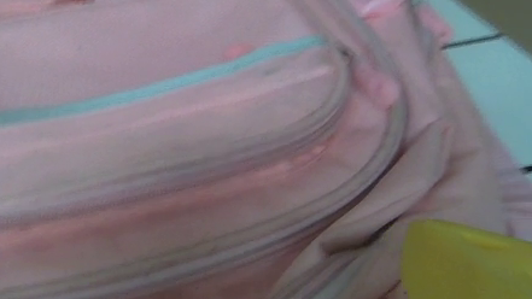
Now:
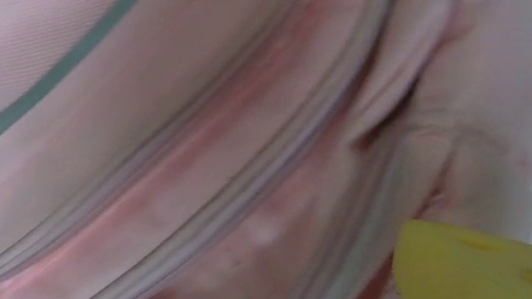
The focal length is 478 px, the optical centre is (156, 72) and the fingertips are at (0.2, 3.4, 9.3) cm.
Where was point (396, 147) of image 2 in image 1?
[359, 256]
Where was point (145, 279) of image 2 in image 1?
[82, 293]
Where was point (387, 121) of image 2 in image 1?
[354, 246]
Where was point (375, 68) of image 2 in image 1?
[354, 210]
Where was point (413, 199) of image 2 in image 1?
[361, 295]
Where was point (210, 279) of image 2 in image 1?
out of view
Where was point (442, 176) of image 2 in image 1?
[389, 291]
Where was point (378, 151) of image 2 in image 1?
[342, 255]
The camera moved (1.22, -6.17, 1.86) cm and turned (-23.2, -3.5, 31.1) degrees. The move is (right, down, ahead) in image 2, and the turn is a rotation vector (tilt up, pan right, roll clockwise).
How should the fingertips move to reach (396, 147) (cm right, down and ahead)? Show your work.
In image 1: (359, 256)
Lens distortion: small
Corrected for the turn = (359, 256) rotated by (23.2, 3.5, -31.1) degrees = (404, -72)
Parallax in y = -72 - 147 = -219 px
Pixels from centre = -72 - 72 = -144 px
Depth = (focal length · move down - pixels from centre · move ahead) / parallax = (478 · (-6.17) - (-144) · 1.86) / (-219) = (-2949.26 - (-267.84)) / (-219) = -2681.42 / (-219) = 12.2 cm
Right of the camera = (x - centre x) · depth / focal length = (396 - 156) · 12.2 / 478 = 6.1 cm
Down from the camera = (y - centre y) · depth / focal length = (147 - 72) · 12.2 / 478 = 1.9 cm
From the fingertips = (right, down, depth) - fingertips = (6.1, 1.9, 12.2) - (0.2, 3.4, 9.3) = (5.9, -1.5, 2.9) cm
Between the fingers? no
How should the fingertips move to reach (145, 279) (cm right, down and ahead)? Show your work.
In image 1: (82, 293)
Lens distortion: small
Corrected for the turn = (82, 293) rotated by (23.2, 3.5, -31.1) degrees = (180, 92)
Parallax in y = 92 - 279 = -187 px
Pixels from centre = 92 - 72 = 20 px
Depth = (focal length · move down - pixels from centre · move ahead) / parallax = (478 · (-6.17) - 20 · 1.86) / (-187) = (-2949.26 - 37.2) / (-187) = -2986.46 / (-187) = 16.0 cm
Right of the camera = (x - centre x) · depth / focal length = (145 - 156) · 16.0 / 478 = -0.4 cm
Down from the camera = (y - centre y) · depth / focal length = (279 - 72) · 16.0 / 478 = 6.9 cm
From the fingertips = (right, down, depth) - fingertips = (-0.4, 6.9, 16.0) - (0.2, 3.4, 9.3) = (-0.6, 3.5, 6.7) cm
Between the fingers? no
